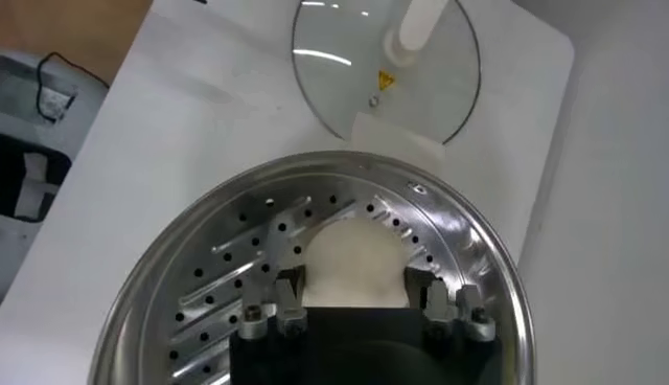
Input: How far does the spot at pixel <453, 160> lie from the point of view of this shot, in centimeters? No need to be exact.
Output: ~52 centimeters
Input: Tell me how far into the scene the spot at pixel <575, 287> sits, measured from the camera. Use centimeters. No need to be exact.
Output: ~47 centimeters
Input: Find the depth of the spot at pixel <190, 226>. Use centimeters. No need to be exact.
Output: ~22 centimeters
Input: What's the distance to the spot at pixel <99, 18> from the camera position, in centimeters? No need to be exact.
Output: ~101 centimeters
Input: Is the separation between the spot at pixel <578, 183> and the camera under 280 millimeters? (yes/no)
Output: no
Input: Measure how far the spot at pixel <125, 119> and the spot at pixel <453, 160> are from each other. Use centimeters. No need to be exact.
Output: ~44 centimeters
